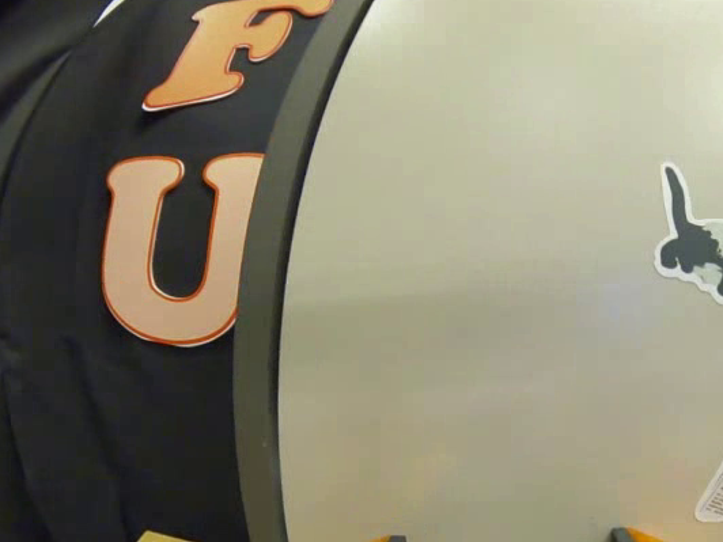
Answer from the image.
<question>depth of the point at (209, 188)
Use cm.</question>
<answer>Its depth is about 62.5 centimeters.</answer>
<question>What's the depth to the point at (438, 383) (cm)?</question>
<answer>It's roughly 14.0 centimeters from the lens.</answer>
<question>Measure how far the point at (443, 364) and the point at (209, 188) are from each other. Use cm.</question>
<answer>Estimated: 58.1 centimeters.</answer>
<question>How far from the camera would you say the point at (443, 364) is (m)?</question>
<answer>0.140 meters from the camera.</answer>
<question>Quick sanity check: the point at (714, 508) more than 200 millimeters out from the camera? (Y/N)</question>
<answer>N</answer>
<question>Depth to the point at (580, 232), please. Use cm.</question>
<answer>It's about 13.1 centimeters away.</answer>
